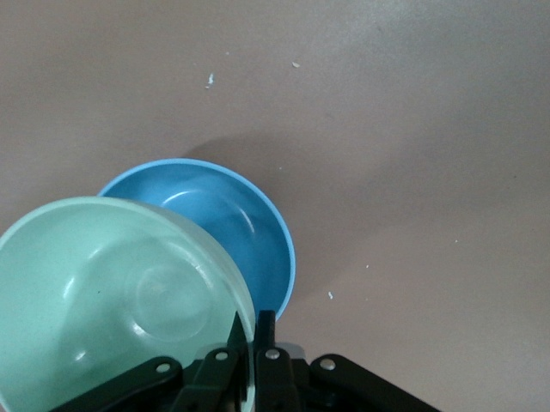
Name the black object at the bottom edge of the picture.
A robot gripper
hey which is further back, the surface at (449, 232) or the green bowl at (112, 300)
Comparing the green bowl at (112, 300) and the surface at (449, 232), the more distant object is the surface at (449, 232).
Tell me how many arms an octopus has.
An octopus has eight arms.
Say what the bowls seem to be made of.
They seem to be made of smooth, shiny plastic.
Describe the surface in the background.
A plain brownish-beige surface with small pale specks
